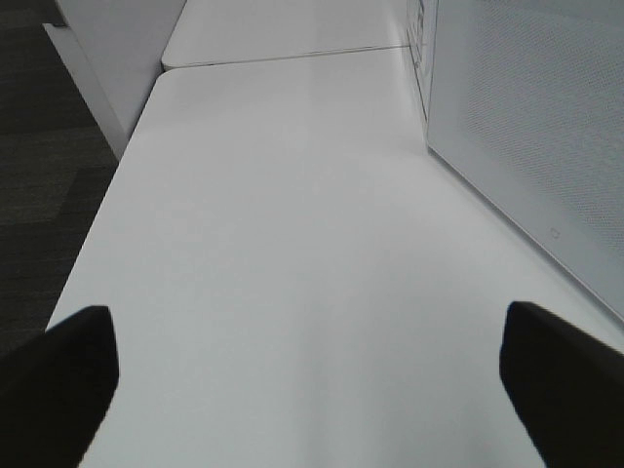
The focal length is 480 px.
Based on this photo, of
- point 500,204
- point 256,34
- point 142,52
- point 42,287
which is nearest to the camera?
point 500,204

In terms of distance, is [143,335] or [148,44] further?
[148,44]

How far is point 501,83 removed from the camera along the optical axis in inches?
15.12

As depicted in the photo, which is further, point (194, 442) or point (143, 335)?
point (143, 335)

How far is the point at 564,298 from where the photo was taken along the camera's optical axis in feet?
1.282

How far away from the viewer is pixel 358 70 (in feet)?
2.164

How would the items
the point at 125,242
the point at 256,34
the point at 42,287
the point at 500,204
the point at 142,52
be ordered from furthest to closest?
the point at 42,287
the point at 256,34
the point at 142,52
the point at 125,242
the point at 500,204

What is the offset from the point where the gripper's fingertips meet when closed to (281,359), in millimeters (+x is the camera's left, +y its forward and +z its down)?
(23, 261, 84)

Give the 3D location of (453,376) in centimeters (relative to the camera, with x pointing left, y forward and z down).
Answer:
(-10.6, 35.7, 12.1)

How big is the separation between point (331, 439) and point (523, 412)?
0.252 m

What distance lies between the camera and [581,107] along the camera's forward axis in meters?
0.319

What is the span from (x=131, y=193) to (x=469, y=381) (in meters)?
0.394

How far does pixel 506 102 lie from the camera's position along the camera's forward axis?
388 mm

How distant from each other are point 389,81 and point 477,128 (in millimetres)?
220

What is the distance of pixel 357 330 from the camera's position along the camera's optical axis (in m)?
0.391

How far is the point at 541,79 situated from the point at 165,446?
14.66 inches

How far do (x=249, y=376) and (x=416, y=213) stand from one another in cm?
22.0

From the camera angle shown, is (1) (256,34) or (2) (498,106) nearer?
(2) (498,106)

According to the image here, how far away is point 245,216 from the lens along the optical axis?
0.494 metres

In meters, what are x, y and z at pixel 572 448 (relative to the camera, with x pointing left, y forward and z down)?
(-0.051, 0.094, 0.046)

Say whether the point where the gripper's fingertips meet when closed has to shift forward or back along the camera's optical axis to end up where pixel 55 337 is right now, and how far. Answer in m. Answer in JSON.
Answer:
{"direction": "back", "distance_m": 0.023}

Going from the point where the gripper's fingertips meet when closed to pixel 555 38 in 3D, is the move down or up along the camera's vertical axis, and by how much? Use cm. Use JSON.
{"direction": "up", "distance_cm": 14.6}

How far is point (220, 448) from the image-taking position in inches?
13.40

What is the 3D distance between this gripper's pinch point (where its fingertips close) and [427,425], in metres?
0.256

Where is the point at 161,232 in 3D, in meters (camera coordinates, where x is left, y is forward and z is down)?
(0.152, 0.492, 0.020)

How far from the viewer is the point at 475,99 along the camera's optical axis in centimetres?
43.0

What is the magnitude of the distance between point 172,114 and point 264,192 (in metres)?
0.211
